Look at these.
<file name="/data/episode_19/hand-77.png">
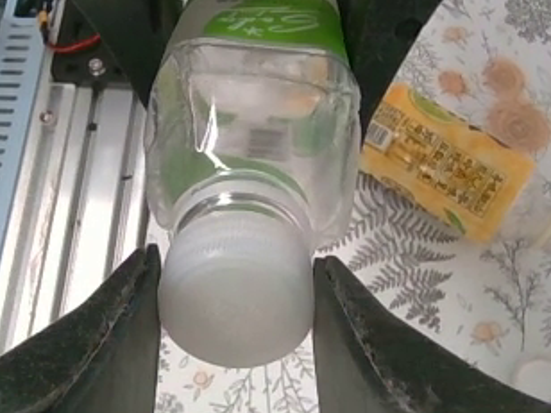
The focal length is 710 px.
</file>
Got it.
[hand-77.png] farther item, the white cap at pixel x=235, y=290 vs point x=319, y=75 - Point x=319, y=75
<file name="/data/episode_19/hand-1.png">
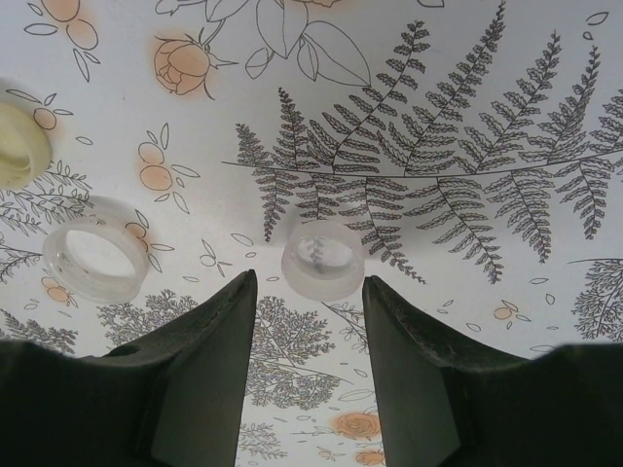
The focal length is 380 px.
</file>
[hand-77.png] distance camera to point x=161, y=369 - 42.9 cm
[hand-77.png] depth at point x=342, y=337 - 10.2 cm
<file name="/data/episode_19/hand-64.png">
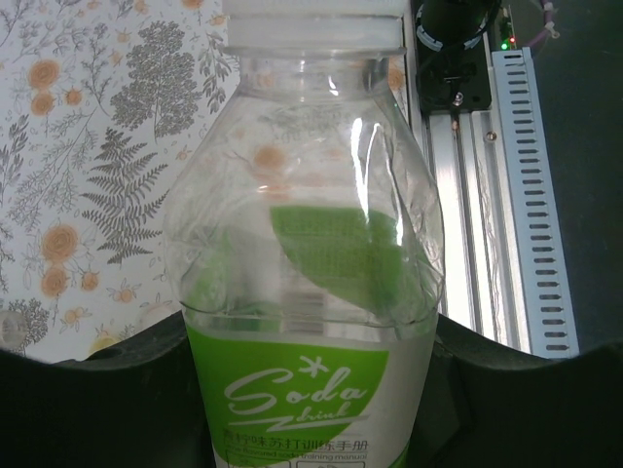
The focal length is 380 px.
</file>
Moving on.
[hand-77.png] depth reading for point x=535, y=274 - 46.1 cm
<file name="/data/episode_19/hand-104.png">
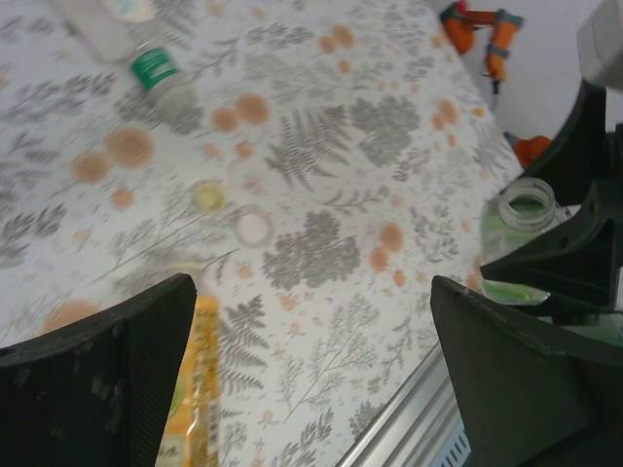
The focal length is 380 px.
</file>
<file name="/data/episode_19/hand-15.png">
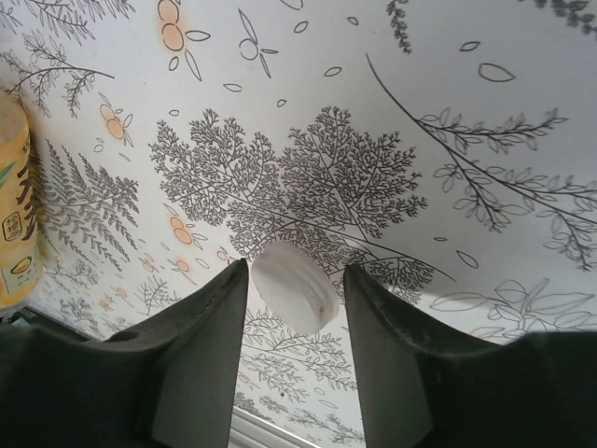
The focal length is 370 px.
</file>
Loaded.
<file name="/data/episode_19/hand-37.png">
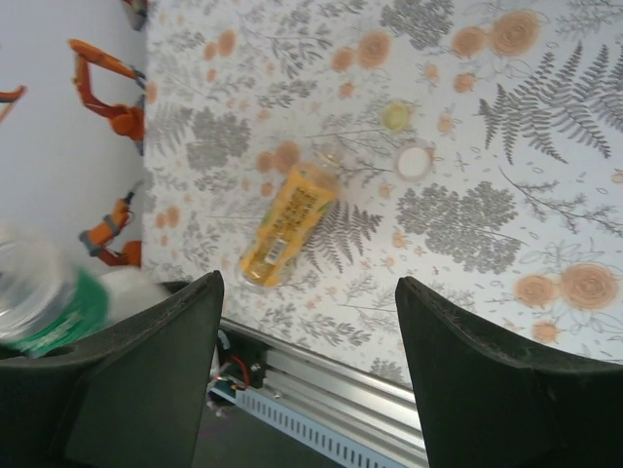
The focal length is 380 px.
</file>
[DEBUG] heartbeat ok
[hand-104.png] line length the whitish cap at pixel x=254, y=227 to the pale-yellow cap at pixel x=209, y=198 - 5.5 cm
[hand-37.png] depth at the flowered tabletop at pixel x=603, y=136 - 31.6 cm
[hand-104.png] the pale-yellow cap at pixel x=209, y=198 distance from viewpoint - 39.0 cm
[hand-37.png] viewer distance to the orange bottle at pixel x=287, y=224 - 45.3 cm
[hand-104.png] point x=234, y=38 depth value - 45.6 cm
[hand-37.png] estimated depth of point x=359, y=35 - 44.7 cm
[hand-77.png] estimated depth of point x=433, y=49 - 53.0 cm
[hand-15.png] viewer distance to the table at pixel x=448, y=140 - 10.5 cm
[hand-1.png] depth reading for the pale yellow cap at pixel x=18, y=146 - 14.3 cm
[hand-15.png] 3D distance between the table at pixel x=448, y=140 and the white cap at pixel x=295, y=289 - 8.0 cm
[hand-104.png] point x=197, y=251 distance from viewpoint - 37.1 cm
